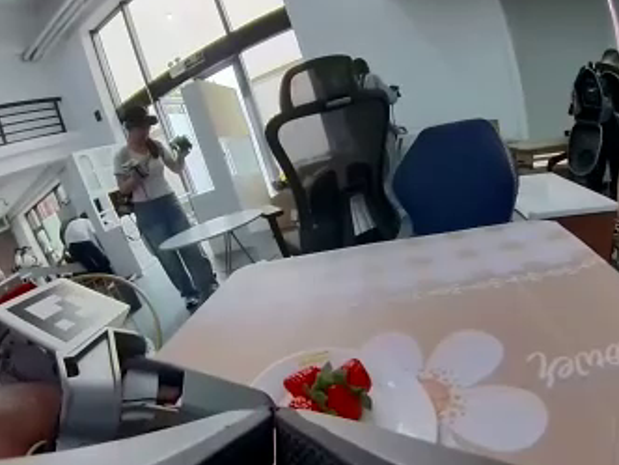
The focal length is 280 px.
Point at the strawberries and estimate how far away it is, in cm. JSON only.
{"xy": [327, 385], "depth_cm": 19.0}
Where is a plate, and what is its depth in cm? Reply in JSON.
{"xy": [409, 398], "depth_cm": 21.4}
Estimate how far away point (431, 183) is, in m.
0.90
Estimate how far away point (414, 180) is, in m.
0.95
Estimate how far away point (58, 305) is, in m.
0.15
